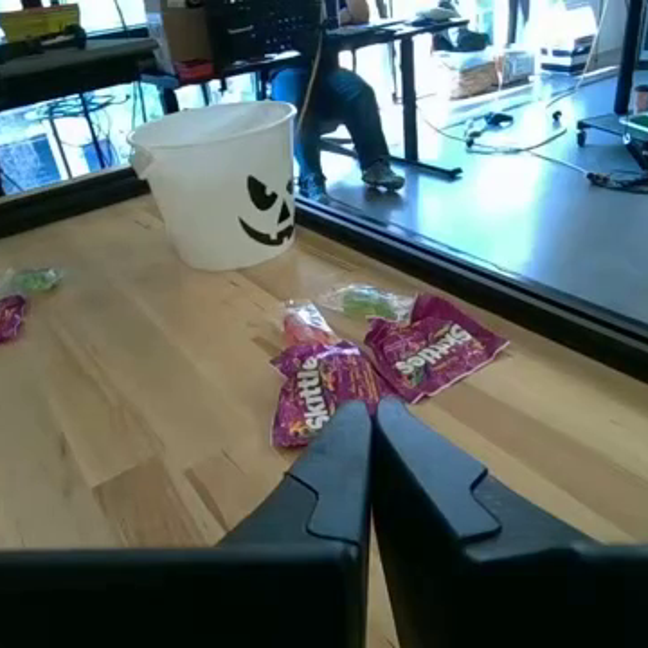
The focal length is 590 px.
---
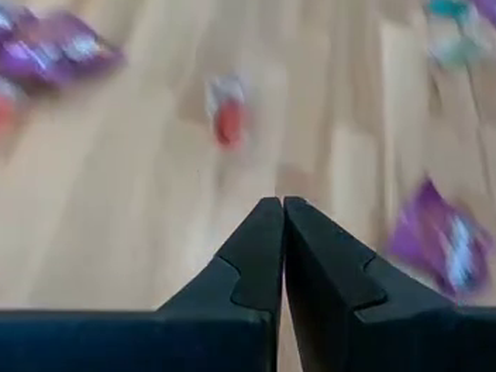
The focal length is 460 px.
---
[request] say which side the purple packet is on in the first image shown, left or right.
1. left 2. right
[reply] 2.
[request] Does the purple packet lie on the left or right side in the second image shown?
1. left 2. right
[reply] 2.
